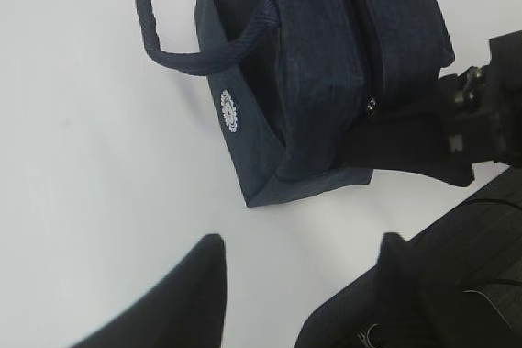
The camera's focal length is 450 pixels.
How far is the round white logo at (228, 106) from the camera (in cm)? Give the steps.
Physical size ≈ 3.4 cm
Edges: (224, 91), (235, 131)
Apparent size = sqrt((235 - 224)^2 + (131 - 91)^2) = 41 px
Depth = focal length * physical size / apparent size = 450 * 3.4 / 41 = 37.3 cm
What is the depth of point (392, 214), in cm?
42.6
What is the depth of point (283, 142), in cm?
29.1
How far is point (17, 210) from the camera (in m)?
0.394
